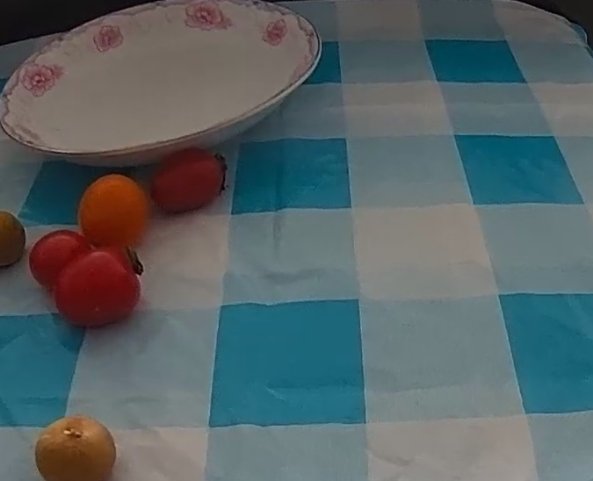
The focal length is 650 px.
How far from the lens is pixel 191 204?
30.6 cm

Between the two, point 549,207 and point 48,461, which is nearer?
point 48,461

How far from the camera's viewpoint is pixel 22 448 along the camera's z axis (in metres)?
0.22

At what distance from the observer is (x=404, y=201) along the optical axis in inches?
12.05

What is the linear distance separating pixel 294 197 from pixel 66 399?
0.14 meters

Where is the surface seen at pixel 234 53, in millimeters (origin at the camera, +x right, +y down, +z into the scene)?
(-39, -120, 404)

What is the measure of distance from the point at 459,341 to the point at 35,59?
1.013ft

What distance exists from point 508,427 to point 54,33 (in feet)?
1.42

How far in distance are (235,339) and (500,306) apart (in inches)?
4.19

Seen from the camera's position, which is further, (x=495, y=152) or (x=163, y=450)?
(x=495, y=152)

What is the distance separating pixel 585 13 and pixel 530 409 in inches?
14.54

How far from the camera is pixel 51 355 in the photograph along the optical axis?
0.25m

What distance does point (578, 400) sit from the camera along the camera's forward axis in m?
0.22

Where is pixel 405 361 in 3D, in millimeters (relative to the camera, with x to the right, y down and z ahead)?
(41, 44, 239)

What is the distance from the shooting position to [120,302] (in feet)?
0.83

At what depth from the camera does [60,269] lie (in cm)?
26.5

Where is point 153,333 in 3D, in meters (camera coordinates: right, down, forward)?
(-0.057, 0.036, 0.256)

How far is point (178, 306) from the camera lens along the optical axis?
26.6cm

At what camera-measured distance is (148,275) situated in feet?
0.92

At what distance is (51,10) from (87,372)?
33.0cm

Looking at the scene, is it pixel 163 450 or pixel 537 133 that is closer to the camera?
pixel 163 450

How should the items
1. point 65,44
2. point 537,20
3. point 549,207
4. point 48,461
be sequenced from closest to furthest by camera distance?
point 48,461
point 549,207
point 65,44
point 537,20

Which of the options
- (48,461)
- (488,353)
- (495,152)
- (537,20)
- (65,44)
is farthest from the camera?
(537,20)
